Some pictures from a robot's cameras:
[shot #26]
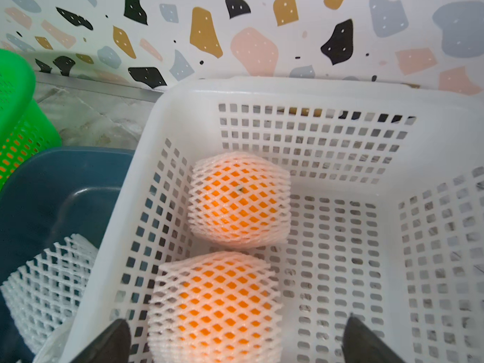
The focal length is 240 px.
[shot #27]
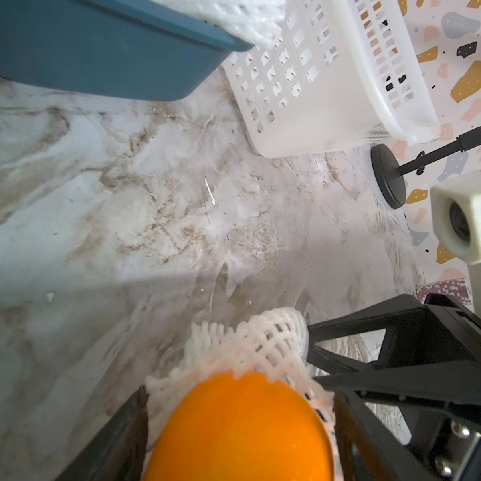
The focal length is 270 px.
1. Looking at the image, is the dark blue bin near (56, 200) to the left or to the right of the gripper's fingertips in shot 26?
left
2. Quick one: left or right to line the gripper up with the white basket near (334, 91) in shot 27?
right
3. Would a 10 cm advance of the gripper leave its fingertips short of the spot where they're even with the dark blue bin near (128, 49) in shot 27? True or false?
false
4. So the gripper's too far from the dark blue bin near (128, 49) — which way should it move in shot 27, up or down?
up
